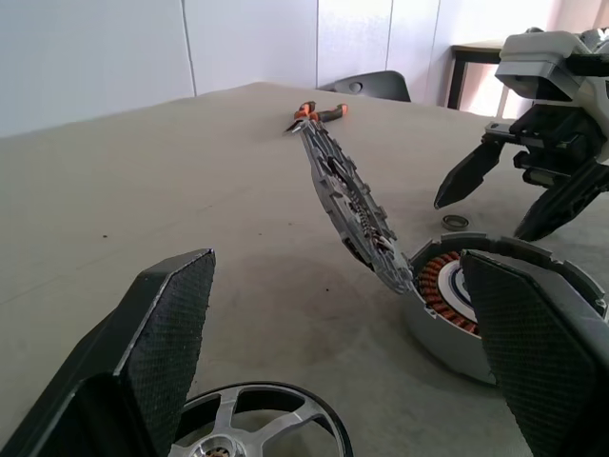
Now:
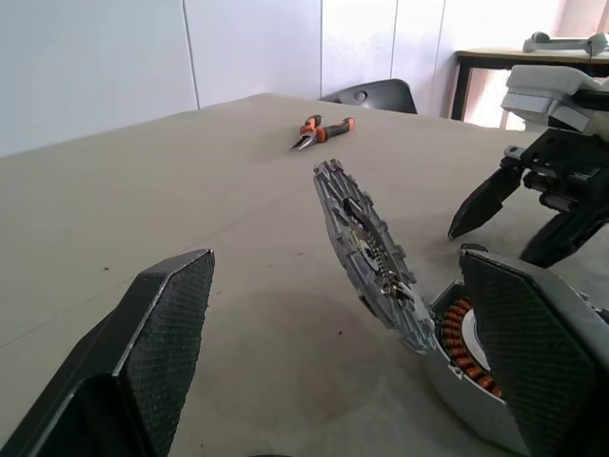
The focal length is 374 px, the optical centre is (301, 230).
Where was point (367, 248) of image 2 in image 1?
[350, 203]
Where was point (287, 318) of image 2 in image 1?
[278, 277]
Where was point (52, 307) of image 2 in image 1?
[55, 268]
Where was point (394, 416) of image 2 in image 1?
[374, 357]
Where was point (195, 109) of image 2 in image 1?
[192, 96]
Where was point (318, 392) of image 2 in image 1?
[305, 338]
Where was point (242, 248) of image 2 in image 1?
[236, 218]
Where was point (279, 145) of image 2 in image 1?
[274, 129]
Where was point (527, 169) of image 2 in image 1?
[508, 145]
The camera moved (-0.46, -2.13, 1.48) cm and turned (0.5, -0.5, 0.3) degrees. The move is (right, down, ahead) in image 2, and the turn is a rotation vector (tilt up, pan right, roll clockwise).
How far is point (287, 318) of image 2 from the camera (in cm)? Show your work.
Match in image 1: (278, 277)
Lens distortion: small
With the camera's turn undone = (278, 277) rotated by (-0.5, 0.5, -0.3) degrees = (282, 280)
Shift in y = 280 - 318 = -38 px
Pixels from centre = 280 - 230 = 50 px
Depth = (focal length × move down - pixels from centre × move ahead) / shift = (374 × (-2.13) - 50 × 1.48) / (-38) = (-796.62 - 74) / (-38) = -870.62 / (-38) = 22.9 cm
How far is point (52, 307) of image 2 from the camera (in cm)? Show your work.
Match in image 1: (55, 268)
Lens distortion: small
With the camera's turn undone = (55, 268) rotated by (-0.5, 0.5, -0.3) degrees = (60, 272)
Shift in y = 272 - 307 = -35 px
Pixels from centre = 272 - 230 = 42 px
Depth = (focal length × move down - pixels from centre × move ahead) / shift = (374 × (-2.13) - 42 × 1.48) / (-35) = (-796.62 - 62.16) / (-35) = -858.78 / (-35) = 24.5 cm
